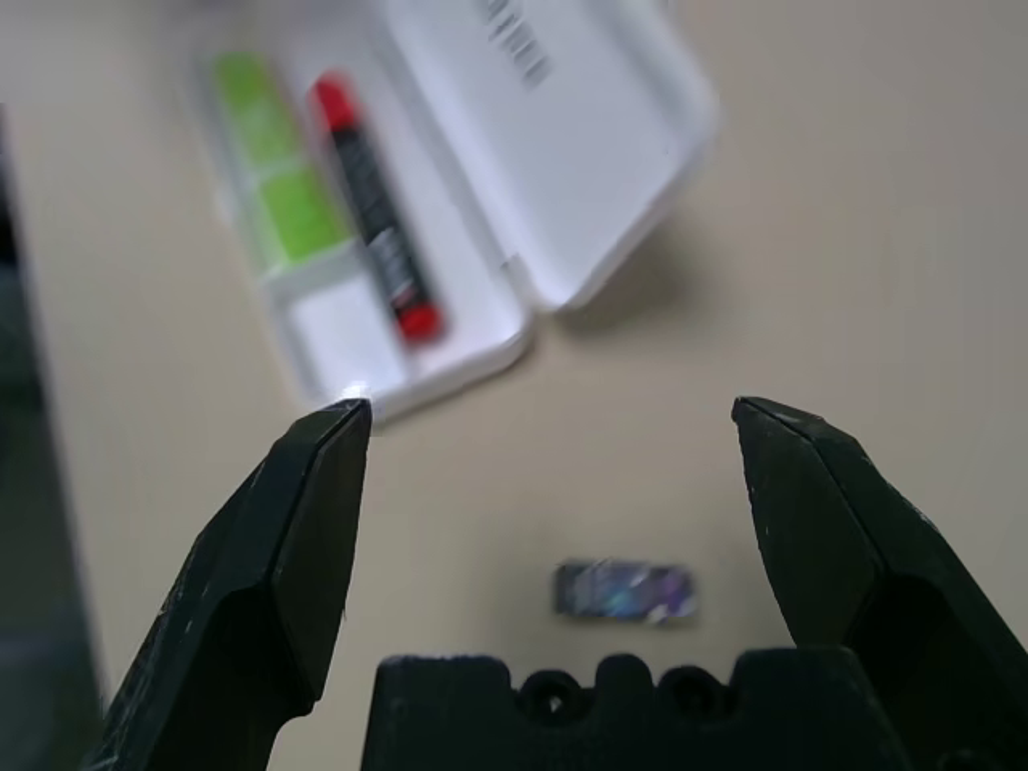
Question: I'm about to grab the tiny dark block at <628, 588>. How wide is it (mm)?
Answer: roughly 19 mm

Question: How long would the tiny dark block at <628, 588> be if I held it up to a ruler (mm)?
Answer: roughly 47 mm

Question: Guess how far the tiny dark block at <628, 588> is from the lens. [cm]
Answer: roughly 20.3 cm

